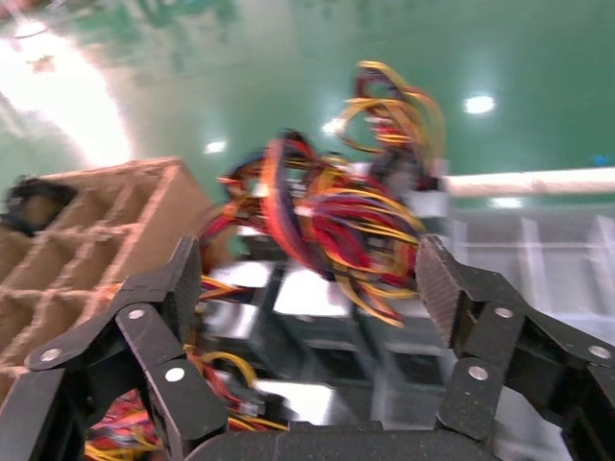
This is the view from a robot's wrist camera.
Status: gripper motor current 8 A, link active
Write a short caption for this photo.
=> Gripper reaching toward tangled colourful wires
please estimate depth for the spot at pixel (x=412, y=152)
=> ~43.1 centimeters.
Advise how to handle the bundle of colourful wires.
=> Grip the bundle gently and lift it slowly so that the wires don't snag or pull loose.
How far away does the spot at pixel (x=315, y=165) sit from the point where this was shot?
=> ~38.1 centimeters.
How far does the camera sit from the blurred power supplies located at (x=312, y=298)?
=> ~36.7 centimeters.
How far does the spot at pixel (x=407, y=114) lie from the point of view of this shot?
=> ~42.6 centimeters.
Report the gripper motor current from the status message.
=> The gripper motor current is 8 A.
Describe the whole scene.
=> A black two-fingered gripper reaches toward a tangle of red, yellow, orange and dark wires lying on metallic boxes. A divided cardboard box stands on the left, and a glossy green floor reflects bright lights in the background. Much of the picture is blurred.
